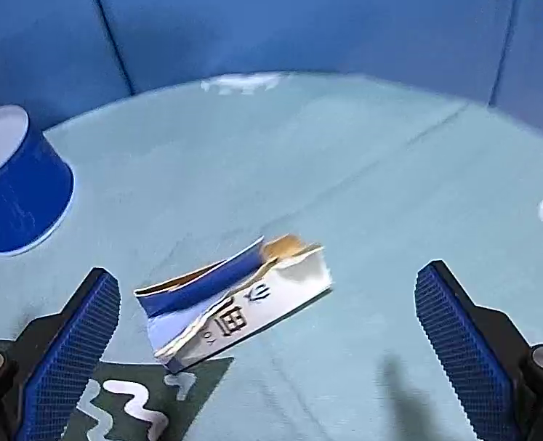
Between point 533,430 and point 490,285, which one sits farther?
point 490,285

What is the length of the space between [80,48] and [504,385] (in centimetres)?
30.8

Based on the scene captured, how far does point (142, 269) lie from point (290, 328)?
81 mm

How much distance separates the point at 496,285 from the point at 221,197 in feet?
0.498

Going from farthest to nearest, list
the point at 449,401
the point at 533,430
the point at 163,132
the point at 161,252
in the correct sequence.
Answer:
the point at 163,132 → the point at 161,252 → the point at 449,401 → the point at 533,430

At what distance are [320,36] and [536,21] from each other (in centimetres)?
25.9

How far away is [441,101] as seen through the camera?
0.896ft

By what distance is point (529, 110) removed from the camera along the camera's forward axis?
0.507m

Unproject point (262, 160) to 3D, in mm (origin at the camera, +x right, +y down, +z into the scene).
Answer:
(-6, -35, 259)

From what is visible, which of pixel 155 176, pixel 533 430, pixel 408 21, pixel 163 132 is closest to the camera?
pixel 533 430

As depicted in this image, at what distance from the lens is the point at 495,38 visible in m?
0.386

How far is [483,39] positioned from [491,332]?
0.394 metres

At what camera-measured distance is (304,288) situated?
0.194 meters

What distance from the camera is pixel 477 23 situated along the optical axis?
36.4 cm

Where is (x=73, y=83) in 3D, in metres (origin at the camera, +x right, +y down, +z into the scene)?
(-0.147, -0.097, 0.294)

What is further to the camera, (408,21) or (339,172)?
(408,21)

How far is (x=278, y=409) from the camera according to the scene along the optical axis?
17.7cm

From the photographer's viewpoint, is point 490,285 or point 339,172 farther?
point 339,172

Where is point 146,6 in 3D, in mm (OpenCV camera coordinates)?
(-85, -142, 268)

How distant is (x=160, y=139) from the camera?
0.280 meters

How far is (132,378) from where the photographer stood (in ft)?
0.621

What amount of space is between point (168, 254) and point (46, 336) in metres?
0.141

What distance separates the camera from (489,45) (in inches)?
15.37
